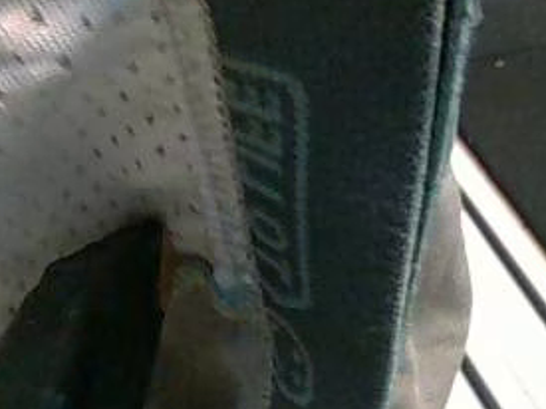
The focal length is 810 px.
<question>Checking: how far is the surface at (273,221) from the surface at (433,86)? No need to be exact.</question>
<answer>3cm</answer>
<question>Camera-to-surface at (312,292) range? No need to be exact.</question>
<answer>9cm</answer>
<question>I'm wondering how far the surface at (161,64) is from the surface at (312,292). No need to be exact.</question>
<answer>3cm</answer>
